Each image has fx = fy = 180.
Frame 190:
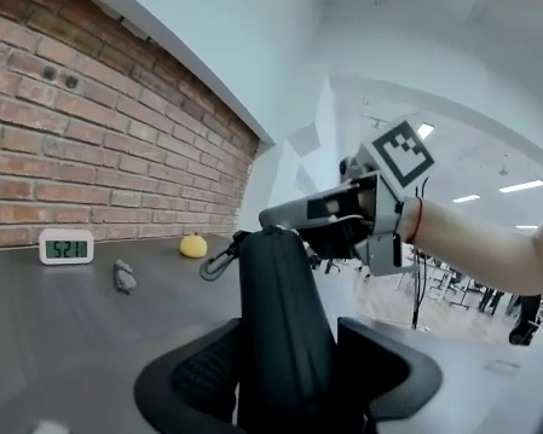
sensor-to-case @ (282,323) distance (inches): 3.4
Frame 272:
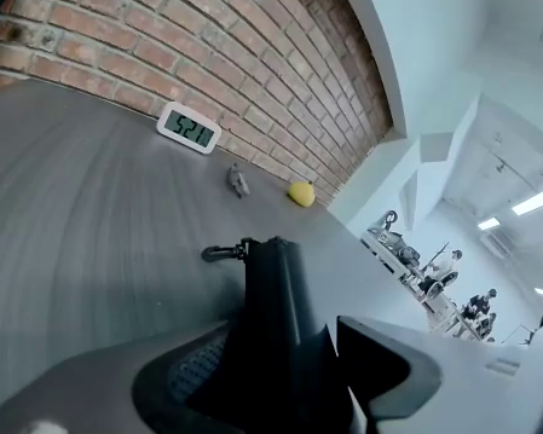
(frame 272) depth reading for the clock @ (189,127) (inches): 15.0
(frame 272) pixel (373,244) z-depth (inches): 57.1
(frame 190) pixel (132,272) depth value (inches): 15.9
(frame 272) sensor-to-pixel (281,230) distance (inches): 13.3
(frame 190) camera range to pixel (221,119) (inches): 34.6
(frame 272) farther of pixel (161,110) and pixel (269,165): pixel (269,165)
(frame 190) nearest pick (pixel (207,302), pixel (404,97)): pixel (207,302)
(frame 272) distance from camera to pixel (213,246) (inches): 7.5
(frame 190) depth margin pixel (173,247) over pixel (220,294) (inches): 9.0
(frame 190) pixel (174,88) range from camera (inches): 23.4
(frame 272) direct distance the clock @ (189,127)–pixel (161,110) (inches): 5.9
